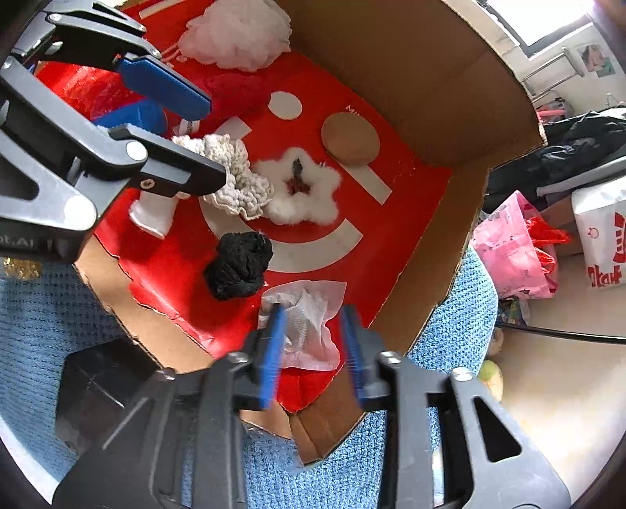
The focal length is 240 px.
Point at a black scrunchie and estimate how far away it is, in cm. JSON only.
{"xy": [244, 255], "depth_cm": 12.3}
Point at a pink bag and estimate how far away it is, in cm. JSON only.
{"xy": [503, 242], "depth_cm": 51.9}
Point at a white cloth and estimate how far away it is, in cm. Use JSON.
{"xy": [312, 303], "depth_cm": 14.7}
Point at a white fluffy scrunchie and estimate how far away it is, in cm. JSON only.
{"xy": [246, 191], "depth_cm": 13.2}
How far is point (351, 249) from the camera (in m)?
0.179
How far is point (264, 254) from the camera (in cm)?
13.4
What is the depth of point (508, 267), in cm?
51.1
